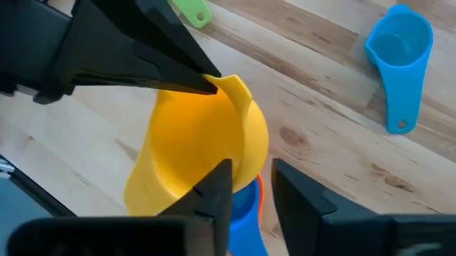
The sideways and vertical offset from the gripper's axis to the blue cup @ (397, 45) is 179 mm to the right and 53 mm up.
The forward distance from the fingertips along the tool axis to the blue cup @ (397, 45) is 185 mm.
